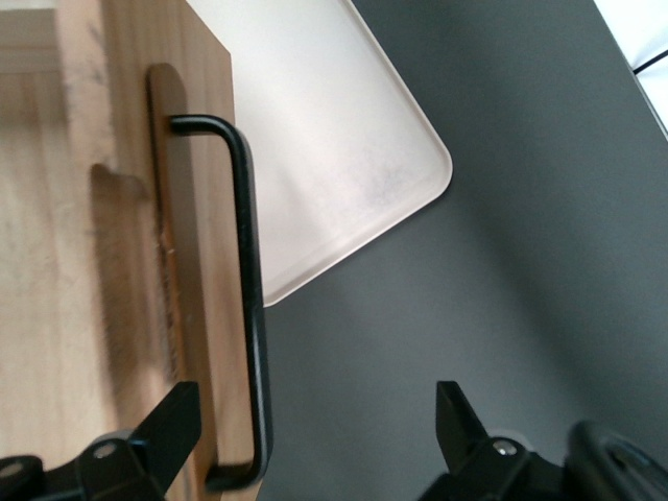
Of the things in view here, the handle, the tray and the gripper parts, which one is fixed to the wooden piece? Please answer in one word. Handle
Point (378, 413): less than 70 cm from camera? Yep
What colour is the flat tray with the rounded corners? Cream or off-white
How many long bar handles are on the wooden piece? There is one long bar handle on the wooden piece.
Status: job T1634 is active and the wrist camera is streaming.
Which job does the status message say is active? The active job is T1634.
